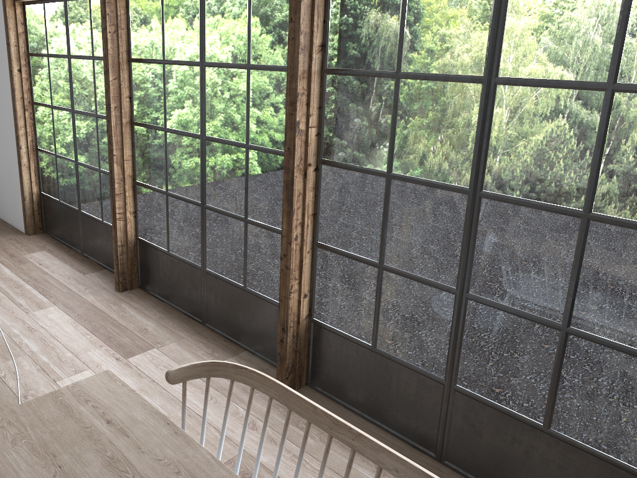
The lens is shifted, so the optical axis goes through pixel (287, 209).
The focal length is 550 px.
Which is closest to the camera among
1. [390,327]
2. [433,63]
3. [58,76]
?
[433,63]

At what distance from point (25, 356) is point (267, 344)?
144 cm

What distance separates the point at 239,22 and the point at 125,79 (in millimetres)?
1221

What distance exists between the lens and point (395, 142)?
7.84 ft

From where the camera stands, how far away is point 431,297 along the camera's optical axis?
239 centimetres

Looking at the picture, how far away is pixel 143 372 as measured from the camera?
10.3 feet

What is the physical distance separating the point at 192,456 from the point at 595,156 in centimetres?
157

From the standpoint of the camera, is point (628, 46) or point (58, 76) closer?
point (628, 46)

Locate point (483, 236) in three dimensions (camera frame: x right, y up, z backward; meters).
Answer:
(0.78, -0.11, -2.18)

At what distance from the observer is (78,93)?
14.5ft

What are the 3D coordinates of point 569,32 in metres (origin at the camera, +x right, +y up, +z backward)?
(0.94, 0.59, -1.84)

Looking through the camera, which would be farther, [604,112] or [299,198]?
[299,198]

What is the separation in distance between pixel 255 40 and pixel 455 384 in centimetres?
195

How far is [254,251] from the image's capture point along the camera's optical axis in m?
3.20

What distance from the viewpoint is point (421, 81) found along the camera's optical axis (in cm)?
225

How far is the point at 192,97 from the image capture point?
336cm

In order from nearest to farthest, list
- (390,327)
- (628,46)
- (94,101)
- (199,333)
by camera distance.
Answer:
(628,46) → (390,327) → (199,333) → (94,101)

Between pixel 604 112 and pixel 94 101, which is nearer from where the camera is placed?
pixel 604 112

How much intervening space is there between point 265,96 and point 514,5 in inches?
52.9

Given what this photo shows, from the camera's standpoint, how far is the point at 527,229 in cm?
205

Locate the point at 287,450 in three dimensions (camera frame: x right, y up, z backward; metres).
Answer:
(0.00, -1.12, -2.56)

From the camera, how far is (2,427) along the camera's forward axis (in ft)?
5.00

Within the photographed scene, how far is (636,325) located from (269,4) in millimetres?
2124
